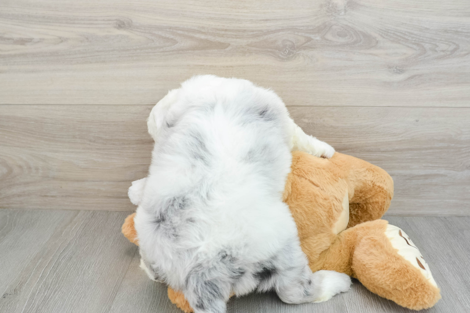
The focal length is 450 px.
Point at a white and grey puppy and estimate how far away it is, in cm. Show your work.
Location: (225, 196)
Edges: (200, 77), (244, 294)
Size in the image = √((244 - 200)² + (294 - 77)²) = 221 px
Real size ≈ 23.7 cm
Distance from the camera = focal length × real size / size in the image = 450 × 23.7 / 221 = 48.3 cm
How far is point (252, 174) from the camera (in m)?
0.473
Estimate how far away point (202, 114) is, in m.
0.486
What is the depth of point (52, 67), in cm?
64.7
